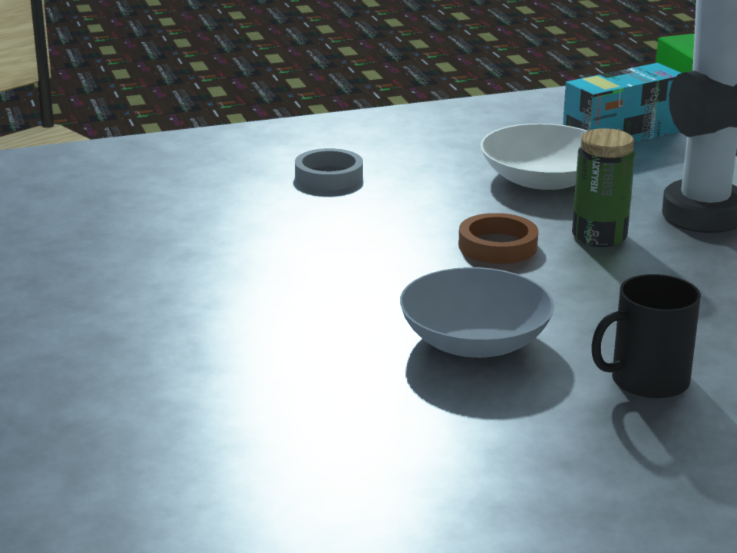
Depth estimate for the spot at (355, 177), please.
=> 2.06 m
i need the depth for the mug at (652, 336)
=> 1.53 m
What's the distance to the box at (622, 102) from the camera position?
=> 2.16 m
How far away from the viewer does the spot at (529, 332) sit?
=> 1.59 m
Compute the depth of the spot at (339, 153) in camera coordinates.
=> 2.11 m
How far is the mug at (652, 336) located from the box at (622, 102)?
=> 0.72 m
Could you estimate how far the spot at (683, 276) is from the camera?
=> 1.82 m
